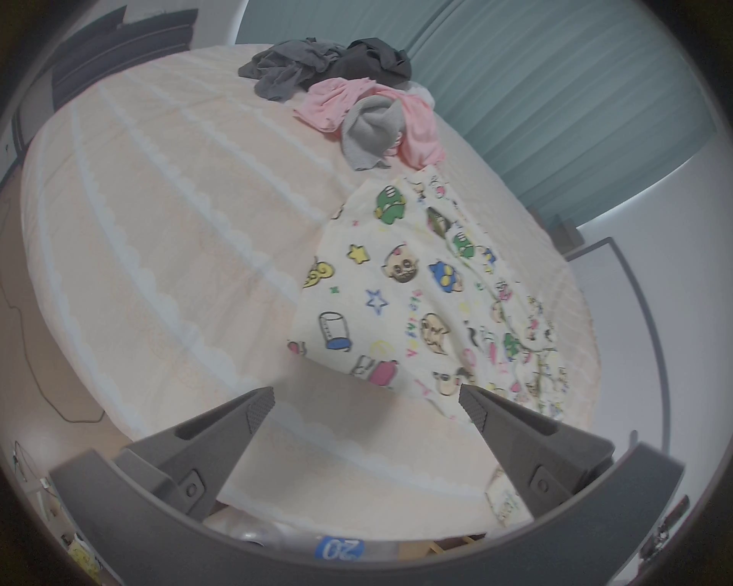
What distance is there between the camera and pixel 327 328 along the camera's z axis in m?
0.149

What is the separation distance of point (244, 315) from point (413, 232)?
21.6 centimetres

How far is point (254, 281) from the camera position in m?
0.140

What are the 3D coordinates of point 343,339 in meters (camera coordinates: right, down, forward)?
(-0.018, 0.037, 0.153)

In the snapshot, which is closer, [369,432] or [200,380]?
[200,380]

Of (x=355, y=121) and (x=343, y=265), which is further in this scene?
(x=355, y=121)

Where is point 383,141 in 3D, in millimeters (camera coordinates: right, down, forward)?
(28, -238, 264)

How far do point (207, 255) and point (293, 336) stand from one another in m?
0.094

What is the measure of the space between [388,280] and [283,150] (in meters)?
0.206

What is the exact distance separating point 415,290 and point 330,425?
154 mm

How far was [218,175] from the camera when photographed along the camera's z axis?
15.0 cm

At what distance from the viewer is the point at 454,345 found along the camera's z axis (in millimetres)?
212

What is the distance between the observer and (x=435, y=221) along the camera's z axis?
26.6 cm

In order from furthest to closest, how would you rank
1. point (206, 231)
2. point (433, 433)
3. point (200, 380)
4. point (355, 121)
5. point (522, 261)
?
point (522, 261), point (355, 121), point (433, 433), point (206, 231), point (200, 380)

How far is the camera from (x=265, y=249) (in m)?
0.153

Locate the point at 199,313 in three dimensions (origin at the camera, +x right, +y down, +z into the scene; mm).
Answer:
(-116, 14, 113)

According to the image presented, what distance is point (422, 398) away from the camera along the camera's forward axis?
16.7 centimetres

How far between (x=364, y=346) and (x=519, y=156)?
1631mm

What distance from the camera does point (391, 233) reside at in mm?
225

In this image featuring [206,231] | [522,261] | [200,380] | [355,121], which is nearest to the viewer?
[200,380]

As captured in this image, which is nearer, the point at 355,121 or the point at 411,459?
the point at 411,459

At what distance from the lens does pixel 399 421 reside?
15.3cm

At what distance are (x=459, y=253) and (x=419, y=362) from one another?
7.51 inches
